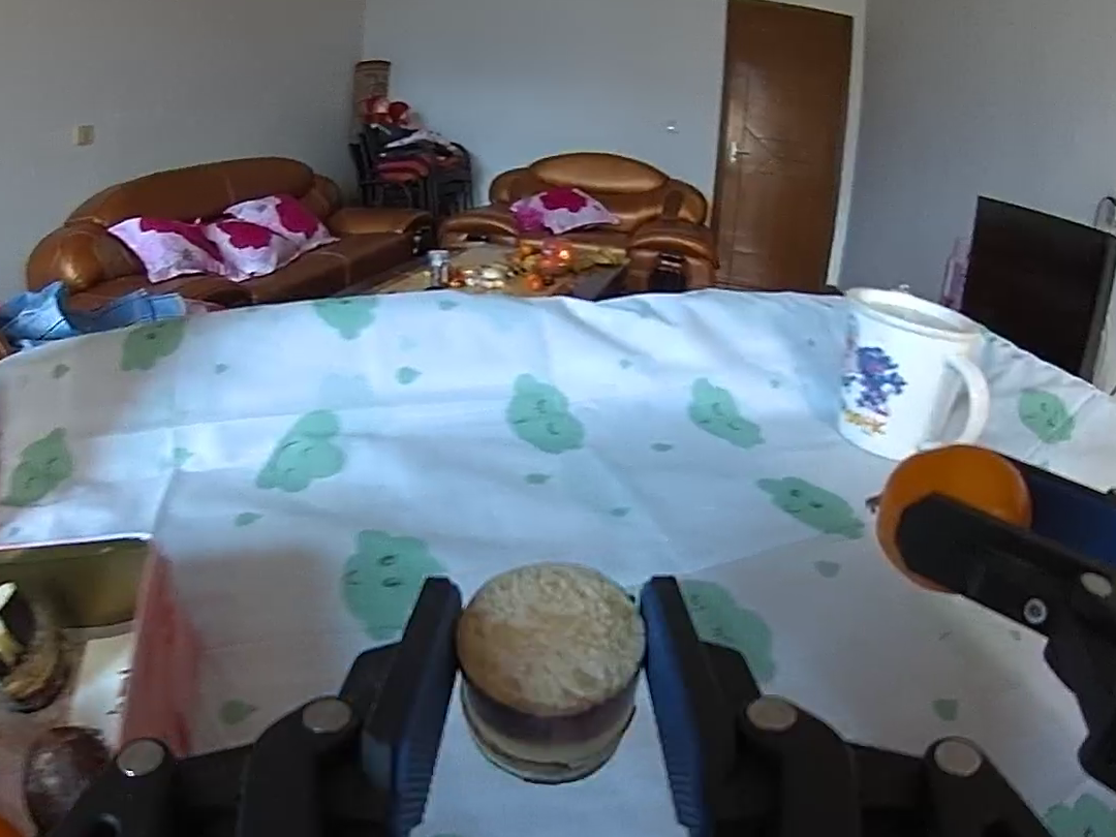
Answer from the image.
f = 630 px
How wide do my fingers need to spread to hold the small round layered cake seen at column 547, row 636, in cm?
About 3.0 centimeters.

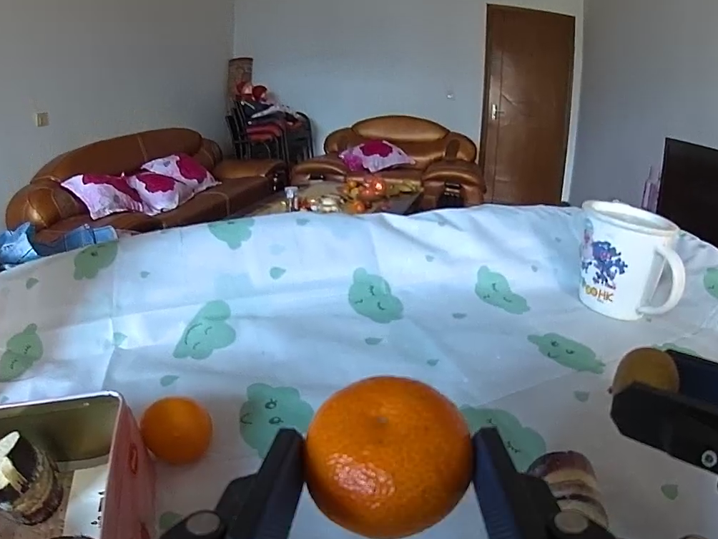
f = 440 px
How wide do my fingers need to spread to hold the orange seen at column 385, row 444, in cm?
About 4.3 centimeters.

